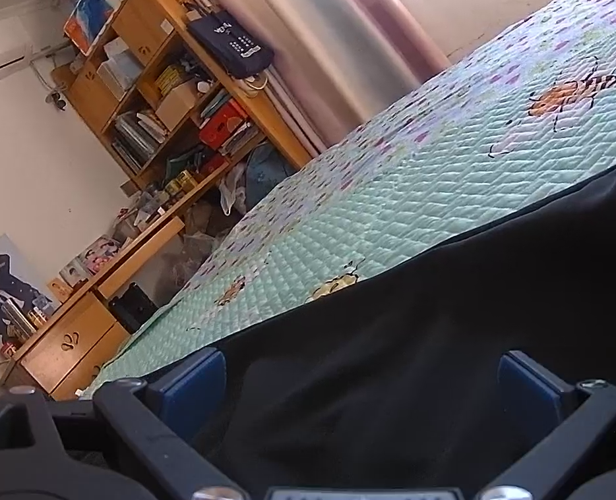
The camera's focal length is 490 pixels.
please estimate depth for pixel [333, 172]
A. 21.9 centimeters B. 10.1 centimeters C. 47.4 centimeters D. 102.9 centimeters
D
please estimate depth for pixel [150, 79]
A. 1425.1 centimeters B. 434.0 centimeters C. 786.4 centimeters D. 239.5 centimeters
D
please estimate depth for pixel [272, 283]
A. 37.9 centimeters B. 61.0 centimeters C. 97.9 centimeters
B
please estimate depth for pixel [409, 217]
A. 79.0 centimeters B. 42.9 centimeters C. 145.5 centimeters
B
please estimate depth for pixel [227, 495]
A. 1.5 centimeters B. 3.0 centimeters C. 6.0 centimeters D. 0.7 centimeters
C
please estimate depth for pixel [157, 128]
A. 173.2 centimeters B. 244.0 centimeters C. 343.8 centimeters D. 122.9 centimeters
B
